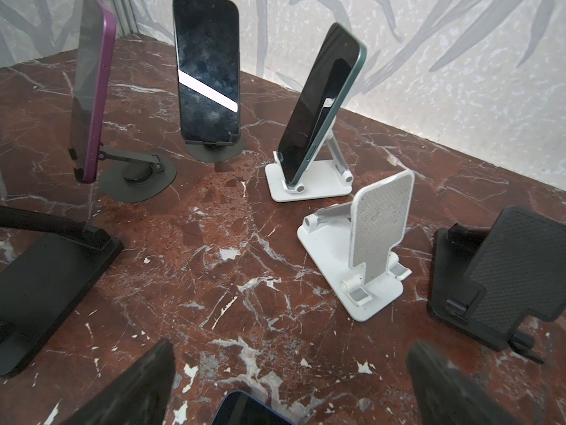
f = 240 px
Relative to the camera, the black stand at (140, 176) sits at a depth of 0.293 meters.
Relative to the camera, the purple-edged phone at (97, 21) sits at a depth of 0.186 meters.
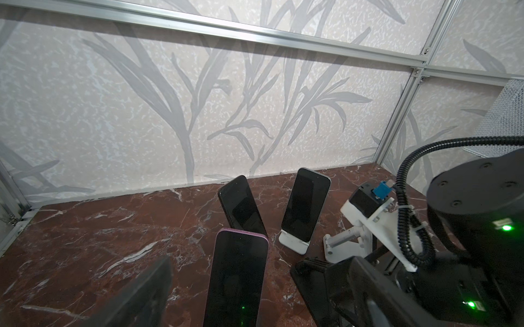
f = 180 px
Relative to the camera, the dark phone at (312, 184) sits at a depth of 0.384 meters.
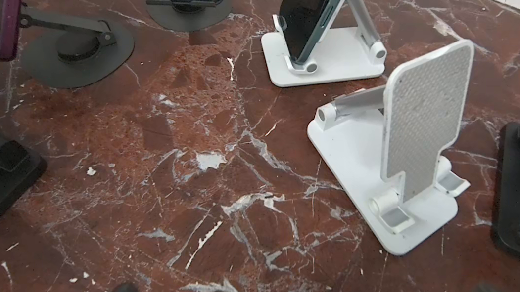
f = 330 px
Relative to the camera, the black stand at (82, 49) sits at a depth of 0.286 meters.
